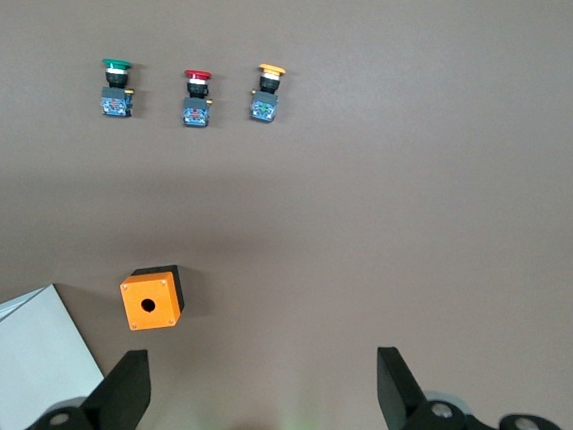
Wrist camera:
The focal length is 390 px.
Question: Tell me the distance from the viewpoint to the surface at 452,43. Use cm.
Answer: Roughly 57.3 centimeters from the viewpoint.

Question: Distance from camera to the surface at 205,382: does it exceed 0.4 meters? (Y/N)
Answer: Y.

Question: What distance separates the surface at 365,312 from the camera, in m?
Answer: It's about 0.673 meters away.

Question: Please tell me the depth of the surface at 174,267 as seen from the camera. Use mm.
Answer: I'd say 643 millimeters.

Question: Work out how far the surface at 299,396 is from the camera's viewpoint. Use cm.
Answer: It's about 71.0 centimeters away.

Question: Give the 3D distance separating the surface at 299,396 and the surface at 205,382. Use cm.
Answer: They're about 17.2 centimeters apart.

